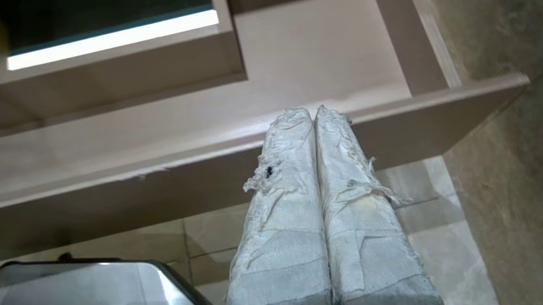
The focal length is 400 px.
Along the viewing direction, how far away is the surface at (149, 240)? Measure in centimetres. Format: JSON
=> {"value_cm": 80.6}
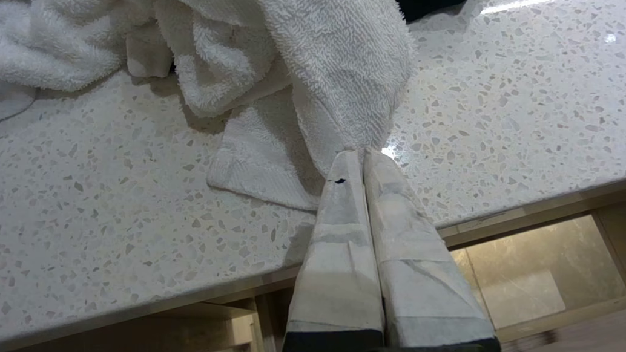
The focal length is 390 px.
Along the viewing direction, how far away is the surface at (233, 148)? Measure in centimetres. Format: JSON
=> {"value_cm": 18.3}
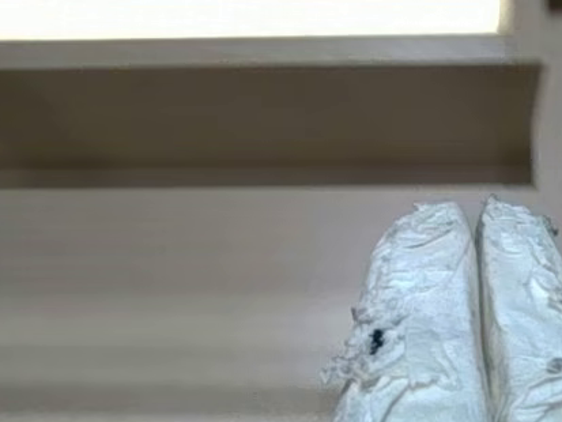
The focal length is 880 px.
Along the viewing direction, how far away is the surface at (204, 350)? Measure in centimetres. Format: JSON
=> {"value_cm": 51.0}
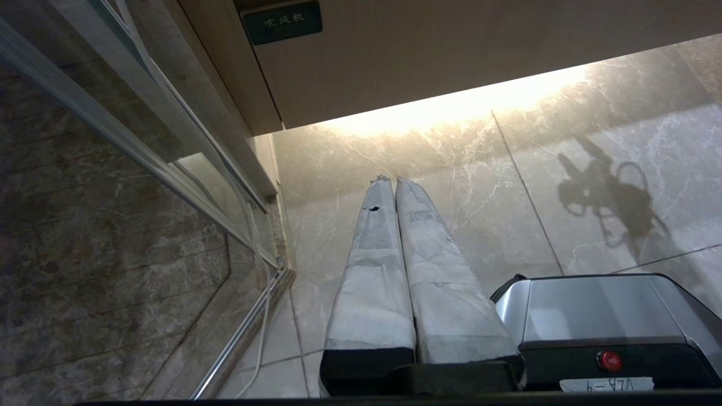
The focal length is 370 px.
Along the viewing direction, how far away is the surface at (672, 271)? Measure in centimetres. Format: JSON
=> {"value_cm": 76.4}
